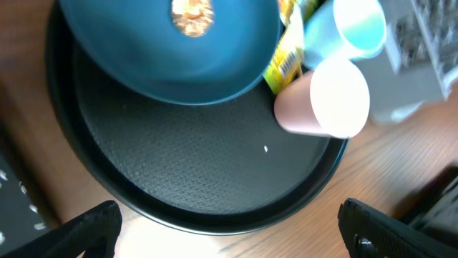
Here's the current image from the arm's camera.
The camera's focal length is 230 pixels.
The pink cup sits toward which compass direction, west or east, if this photo was taken with the camera level and looking south?
a: east
b: west
b
Where would the pink cup land, top or bottom, once the image is given a quarter-turn counterclockwise?
a: top
b: bottom
a
